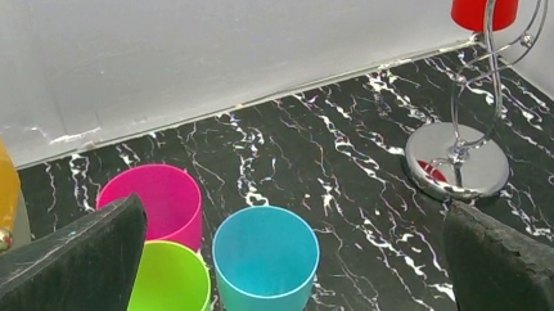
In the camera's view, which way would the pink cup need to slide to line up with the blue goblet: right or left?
right
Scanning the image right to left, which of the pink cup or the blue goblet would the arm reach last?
the pink cup
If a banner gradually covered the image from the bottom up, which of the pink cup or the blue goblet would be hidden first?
the blue goblet
